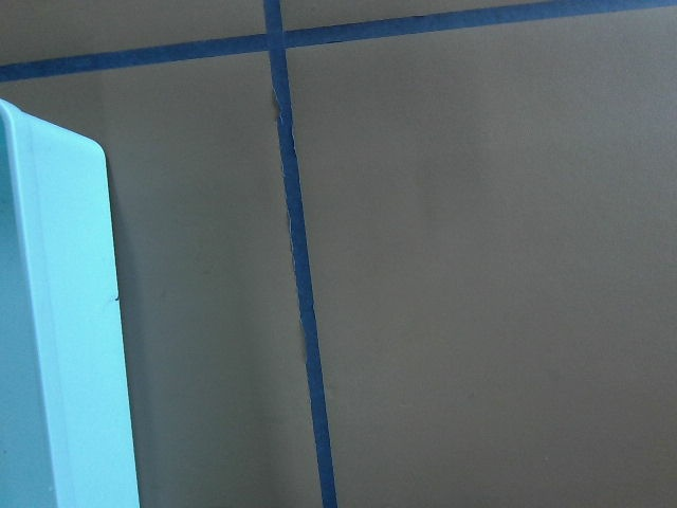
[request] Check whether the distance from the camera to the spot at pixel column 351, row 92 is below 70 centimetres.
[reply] yes
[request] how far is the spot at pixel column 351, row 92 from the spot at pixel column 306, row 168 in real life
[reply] About 55 millimetres apart.
